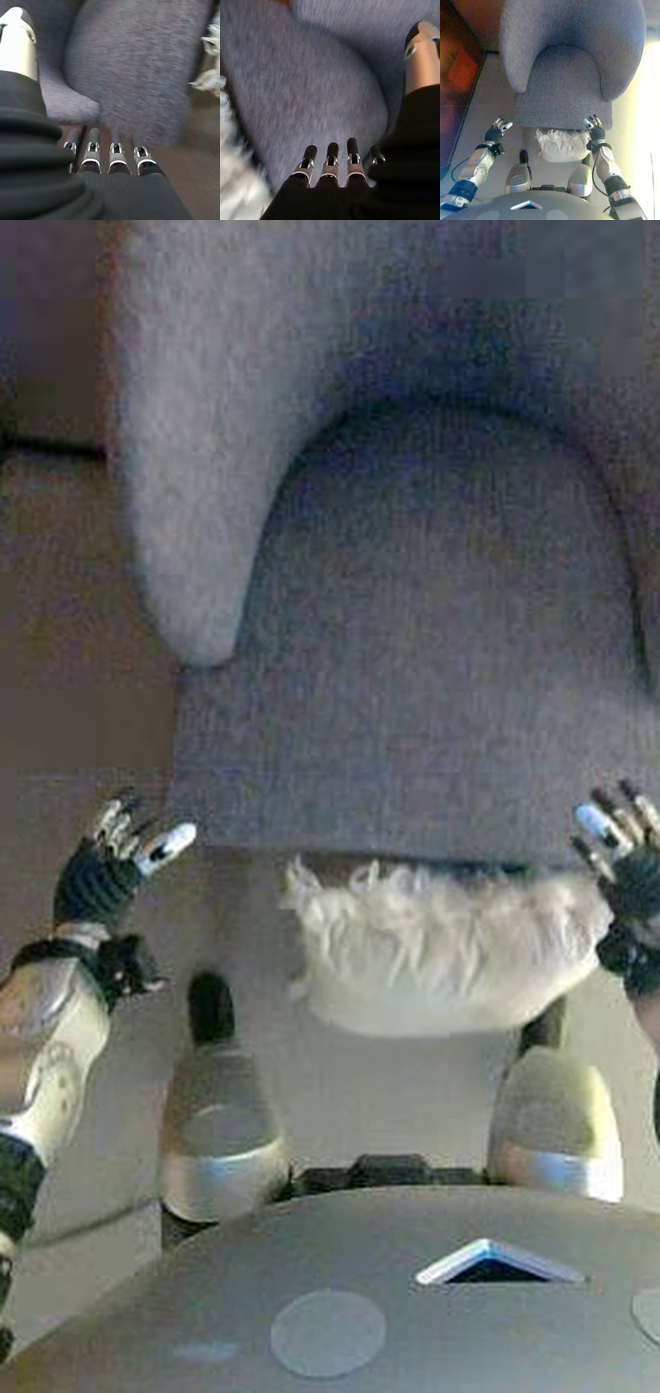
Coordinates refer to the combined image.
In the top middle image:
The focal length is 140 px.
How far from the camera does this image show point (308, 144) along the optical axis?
32.0cm

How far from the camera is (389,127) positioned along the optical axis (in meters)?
0.573

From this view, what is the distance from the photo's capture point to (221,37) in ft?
1.005

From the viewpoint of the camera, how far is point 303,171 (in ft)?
0.367

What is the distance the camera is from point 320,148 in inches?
13.20

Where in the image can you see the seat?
(298,92)

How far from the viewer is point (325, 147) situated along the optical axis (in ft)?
1.129

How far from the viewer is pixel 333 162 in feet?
0.405
